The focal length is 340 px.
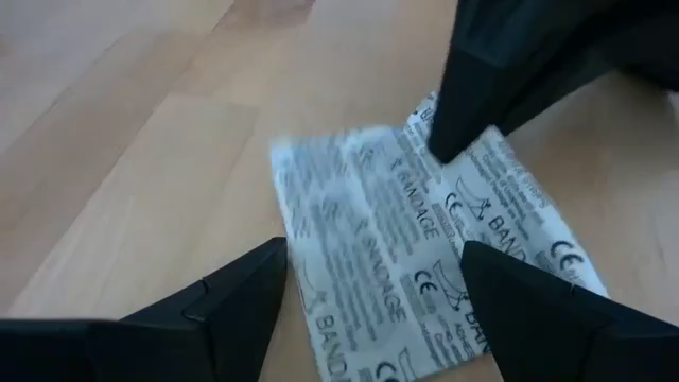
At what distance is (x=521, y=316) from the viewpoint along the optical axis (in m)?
0.08

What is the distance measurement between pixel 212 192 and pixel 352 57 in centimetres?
8.0

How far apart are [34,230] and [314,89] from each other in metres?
0.10

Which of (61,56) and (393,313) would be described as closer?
(393,313)

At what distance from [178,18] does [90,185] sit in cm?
9.2

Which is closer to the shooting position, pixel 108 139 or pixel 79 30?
pixel 108 139

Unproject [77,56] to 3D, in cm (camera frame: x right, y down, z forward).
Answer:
(-11.2, -5.8, 14.4)

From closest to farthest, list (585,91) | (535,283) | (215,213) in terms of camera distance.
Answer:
(535,283) → (215,213) → (585,91)

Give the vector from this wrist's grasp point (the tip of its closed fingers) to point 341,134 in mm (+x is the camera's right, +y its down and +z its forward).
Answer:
(-11, -40, 10)

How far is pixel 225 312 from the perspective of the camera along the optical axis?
0.07m

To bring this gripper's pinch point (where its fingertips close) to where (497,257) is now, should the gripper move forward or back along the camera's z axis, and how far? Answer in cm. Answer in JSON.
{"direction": "back", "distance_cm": 1.8}

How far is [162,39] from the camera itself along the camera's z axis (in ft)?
0.49

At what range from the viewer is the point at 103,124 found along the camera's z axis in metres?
0.12

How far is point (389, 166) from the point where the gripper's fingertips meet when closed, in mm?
29

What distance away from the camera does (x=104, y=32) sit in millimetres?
152

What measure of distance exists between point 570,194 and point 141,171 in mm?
140

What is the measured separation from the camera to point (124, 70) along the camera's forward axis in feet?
0.46

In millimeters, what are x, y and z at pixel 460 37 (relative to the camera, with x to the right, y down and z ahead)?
(35, -46, 101)

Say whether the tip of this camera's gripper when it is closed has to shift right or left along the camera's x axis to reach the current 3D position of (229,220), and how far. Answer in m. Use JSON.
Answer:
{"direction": "left", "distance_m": 0.044}

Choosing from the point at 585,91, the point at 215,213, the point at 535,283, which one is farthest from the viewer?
the point at 585,91

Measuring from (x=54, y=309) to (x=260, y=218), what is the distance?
0.06 m

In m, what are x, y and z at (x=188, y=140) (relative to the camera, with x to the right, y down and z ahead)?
(-0.054, -0.019, 0.120)

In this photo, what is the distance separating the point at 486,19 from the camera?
0.10 metres

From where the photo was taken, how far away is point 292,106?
128mm

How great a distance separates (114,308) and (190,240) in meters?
0.03

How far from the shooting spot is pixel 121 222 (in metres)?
0.10

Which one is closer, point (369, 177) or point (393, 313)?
point (393, 313)
